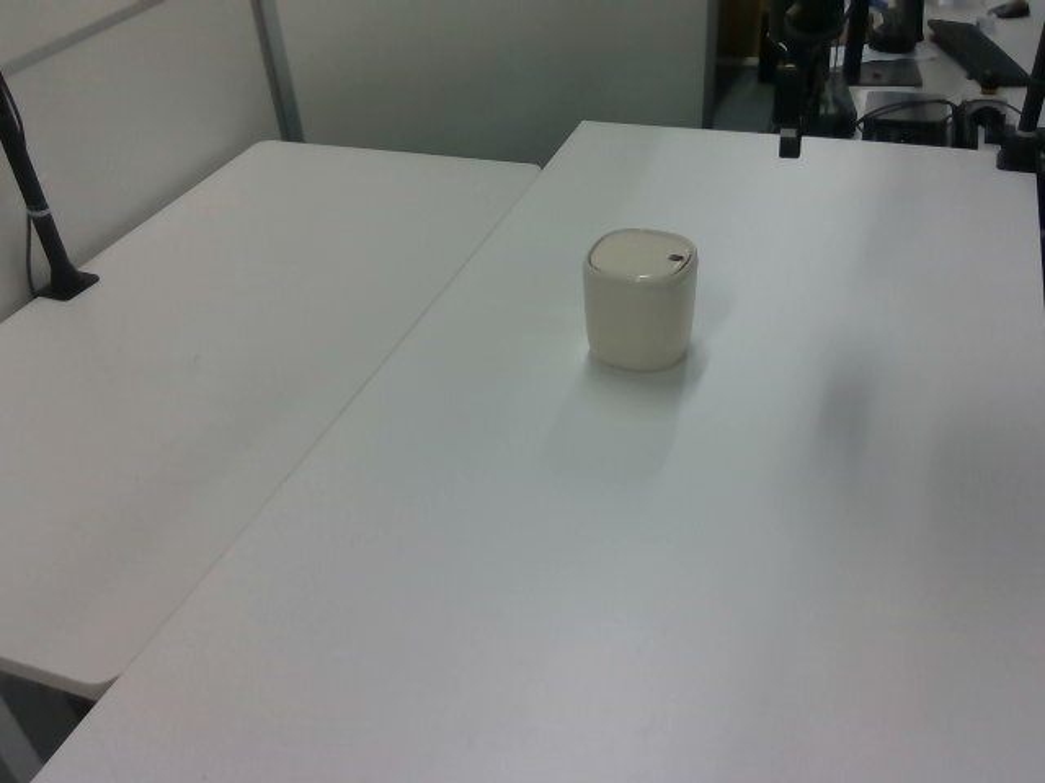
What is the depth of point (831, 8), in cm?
99.2
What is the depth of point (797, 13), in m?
0.993
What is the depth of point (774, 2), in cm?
100.7
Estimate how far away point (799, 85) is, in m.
1.000
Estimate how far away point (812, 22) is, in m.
0.995
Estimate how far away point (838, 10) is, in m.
0.998
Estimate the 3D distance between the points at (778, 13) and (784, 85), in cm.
7.3
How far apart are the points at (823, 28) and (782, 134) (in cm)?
11.0
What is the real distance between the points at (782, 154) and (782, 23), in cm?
13.2
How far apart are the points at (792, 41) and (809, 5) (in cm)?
3.8
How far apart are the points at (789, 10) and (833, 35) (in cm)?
5.3
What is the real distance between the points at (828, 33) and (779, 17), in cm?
5.2
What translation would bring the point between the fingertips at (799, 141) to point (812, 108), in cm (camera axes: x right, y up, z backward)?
2.0, 4.1, -1.8
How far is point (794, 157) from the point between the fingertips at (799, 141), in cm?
4.9
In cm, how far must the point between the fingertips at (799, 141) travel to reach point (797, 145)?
5.2
